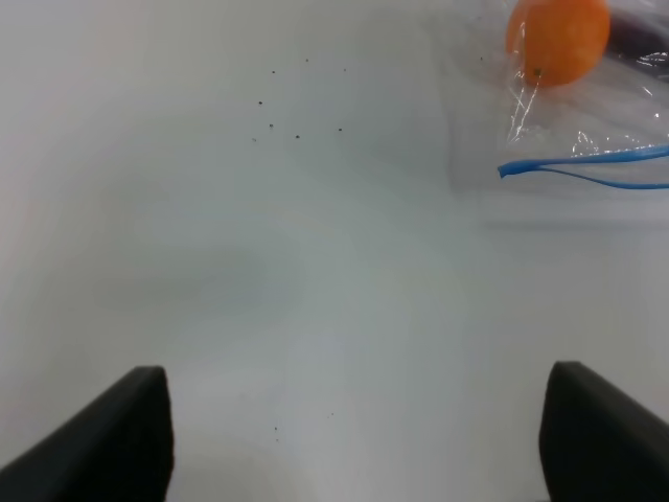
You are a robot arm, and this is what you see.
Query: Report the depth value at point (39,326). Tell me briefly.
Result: Roughly 39.1cm.
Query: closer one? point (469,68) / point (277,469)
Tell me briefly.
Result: Closer: point (277,469)
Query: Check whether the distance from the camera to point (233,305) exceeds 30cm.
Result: yep
